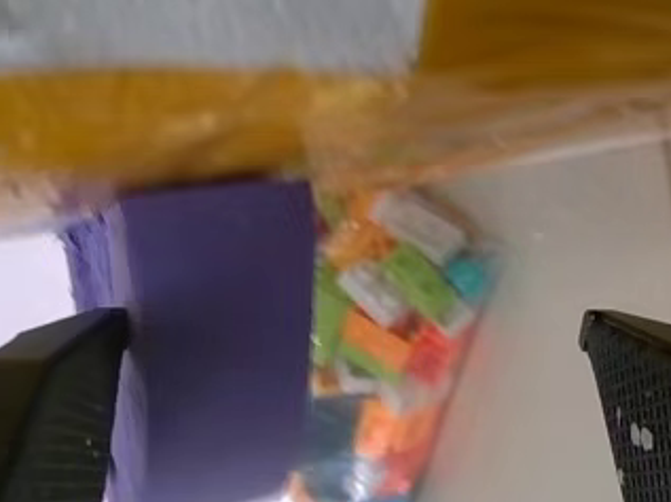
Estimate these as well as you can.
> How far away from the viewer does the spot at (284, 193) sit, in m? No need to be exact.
Around 0.09 m
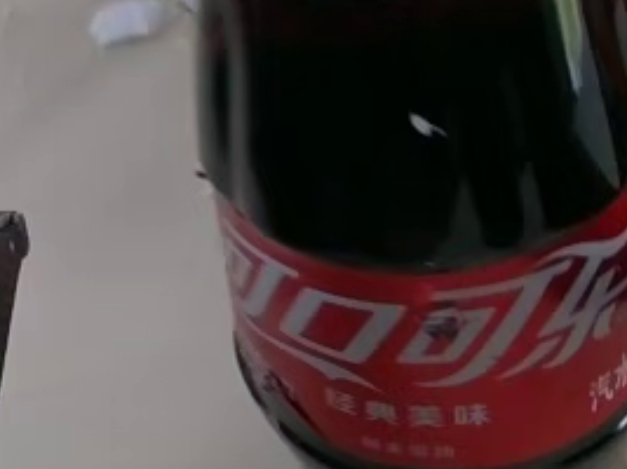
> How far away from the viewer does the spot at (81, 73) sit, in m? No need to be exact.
Around 0.29 m
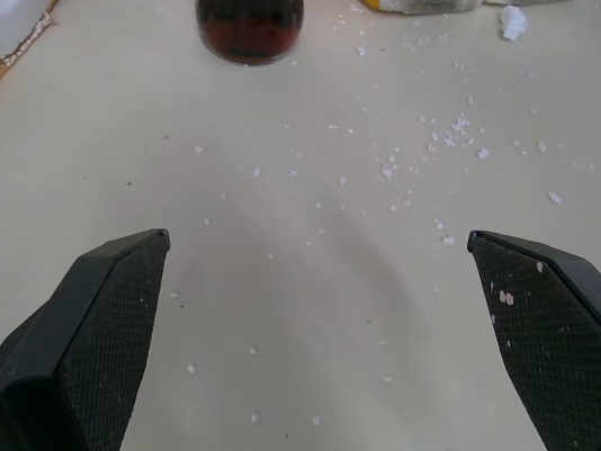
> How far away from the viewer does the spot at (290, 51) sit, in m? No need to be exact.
Around 0.23 m
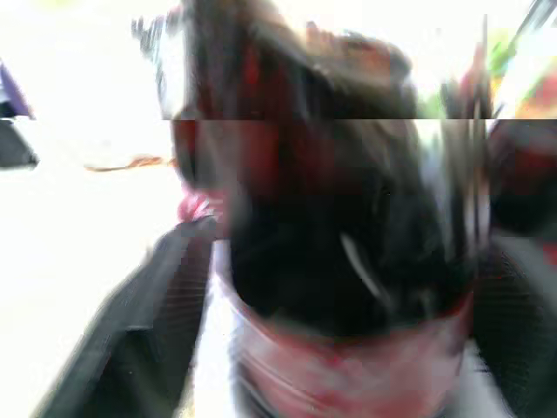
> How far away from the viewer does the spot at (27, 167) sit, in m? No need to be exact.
Around 0.13 m
